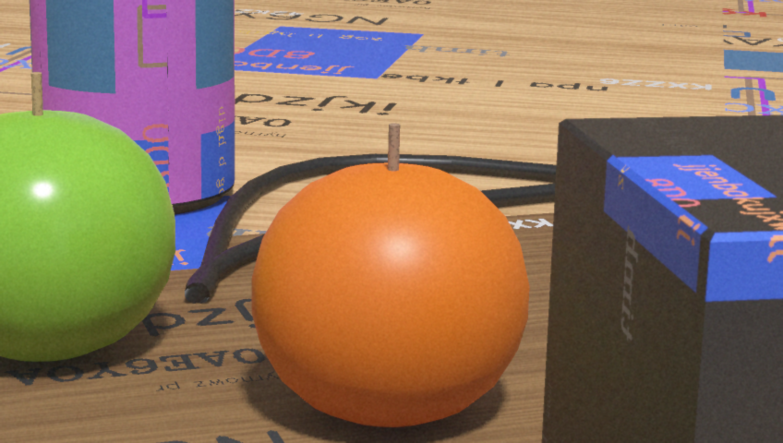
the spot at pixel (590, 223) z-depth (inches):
8.9
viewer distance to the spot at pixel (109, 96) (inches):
20.1
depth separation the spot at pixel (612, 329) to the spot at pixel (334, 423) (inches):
5.9
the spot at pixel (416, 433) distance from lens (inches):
14.3
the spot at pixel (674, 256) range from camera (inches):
7.7
